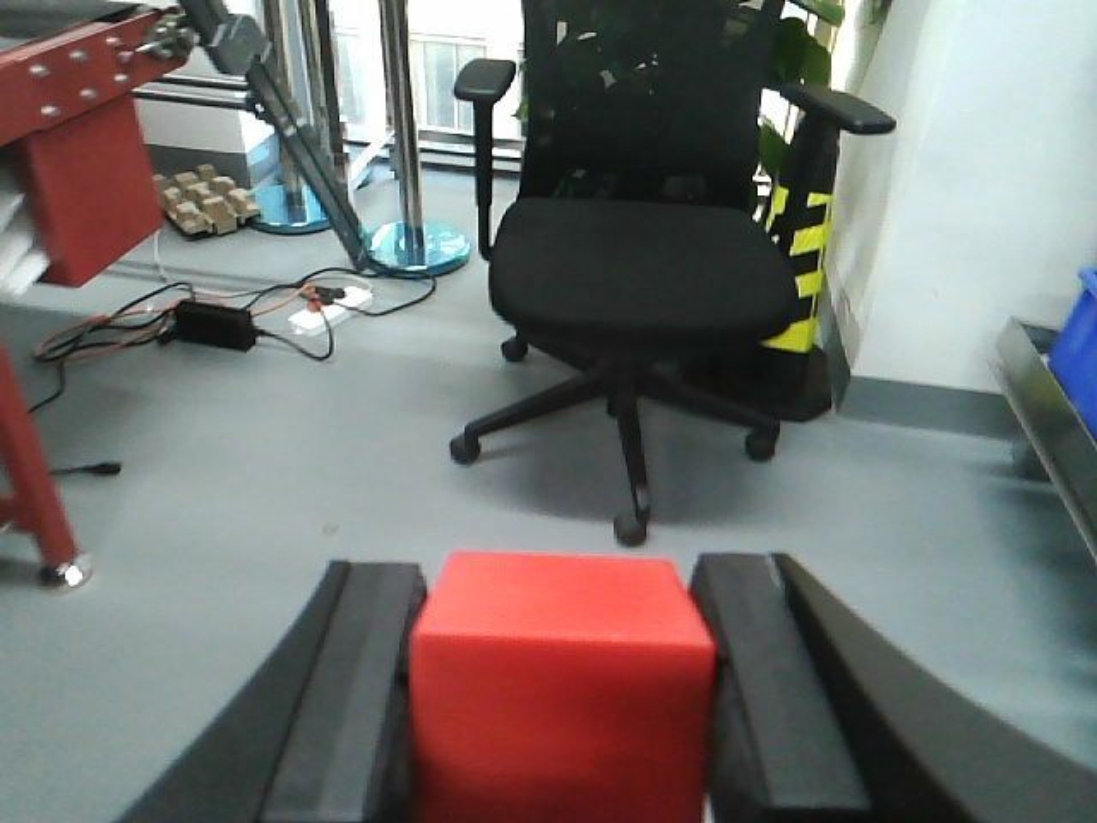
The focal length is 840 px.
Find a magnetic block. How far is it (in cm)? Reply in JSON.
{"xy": [561, 669], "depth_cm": 9.4}
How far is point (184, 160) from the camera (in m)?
2.51
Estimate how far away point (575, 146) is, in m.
1.64
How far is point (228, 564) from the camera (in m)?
1.39
